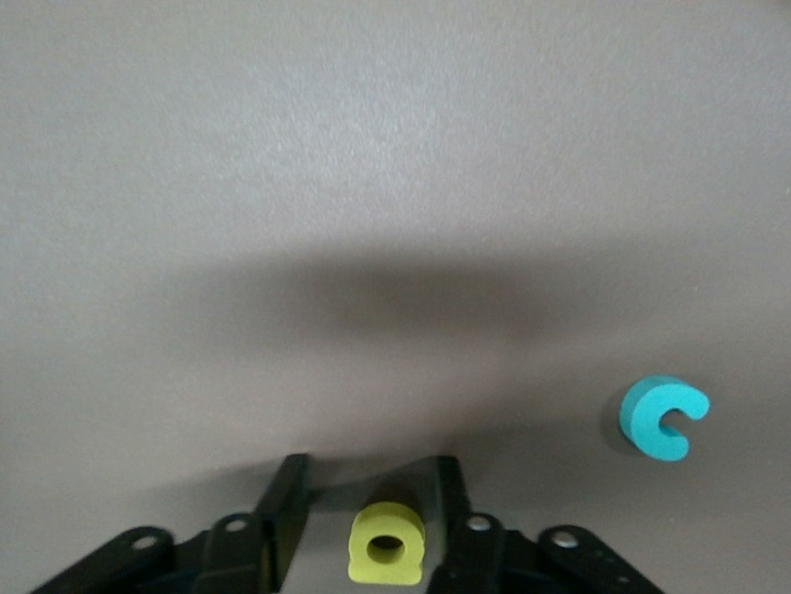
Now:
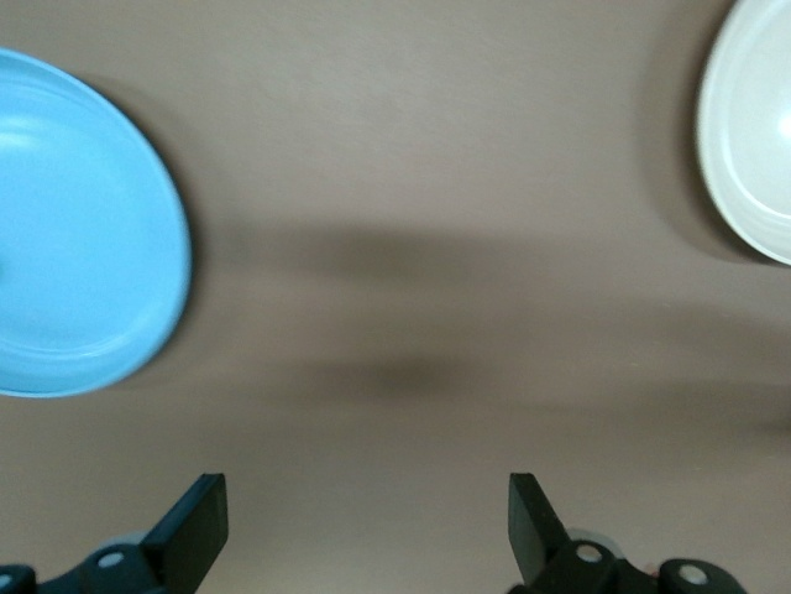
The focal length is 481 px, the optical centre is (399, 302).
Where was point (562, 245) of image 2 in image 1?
[592, 153]
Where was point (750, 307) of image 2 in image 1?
out of view
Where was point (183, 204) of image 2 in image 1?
out of view
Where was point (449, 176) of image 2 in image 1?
[297, 80]
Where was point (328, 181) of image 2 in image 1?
[59, 170]
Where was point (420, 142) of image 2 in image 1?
[214, 29]
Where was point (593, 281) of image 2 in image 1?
[686, 210]
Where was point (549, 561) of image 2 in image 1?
on the gripper
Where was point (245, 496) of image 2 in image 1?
out of view
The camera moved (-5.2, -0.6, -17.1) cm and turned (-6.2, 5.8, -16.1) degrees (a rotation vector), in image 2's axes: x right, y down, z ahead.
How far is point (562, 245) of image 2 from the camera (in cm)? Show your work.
In image 1: (592, 153)
Lens distortion: small
Without the rotation = (592, 153) rotated by (6.2, -5.8, 16.1) degrees = (584, 155)
Disparity in y = 155 - 245 = -90 px
Pixels from centre = 155 - 302 = -147 px
Depth = (focal length × move down - pixels from centre × move ahead) / disparity = (481 × (-0.6) - (-147) × (-17.1)) / (-90) = (-288.6 - 2513.7) / (-90) = -2802.3 / (-90) = 31.1 cm
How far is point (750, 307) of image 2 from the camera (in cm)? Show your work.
In image 1: out of view, so can't triangulate
Depth ≈ 32.8 cm
